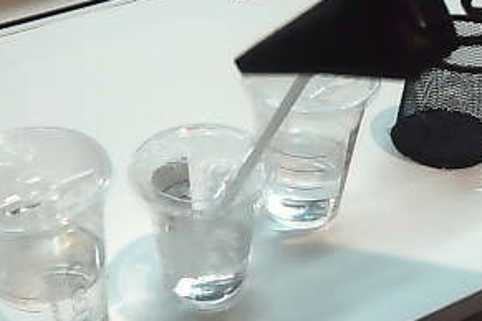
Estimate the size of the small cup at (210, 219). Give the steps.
Physical span ≈ 12.8 cm
Edge pixels: (181, 127), (236, 297)
Apparent span = sqrt((236 - 181)^2 + (297 - 127)^2) = 179 px
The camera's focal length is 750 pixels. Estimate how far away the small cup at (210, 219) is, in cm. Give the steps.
Distance = focal length * physical span / apparent span = 750 * 12.8 / 179 = 53.6 cm
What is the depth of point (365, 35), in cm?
35.3
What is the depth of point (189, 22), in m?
0.858
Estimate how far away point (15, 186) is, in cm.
42.0
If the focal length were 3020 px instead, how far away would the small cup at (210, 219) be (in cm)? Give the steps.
Distance = focal length * physical span / apparent span = 3020 * 12.8 / 179 = 216.0 cm
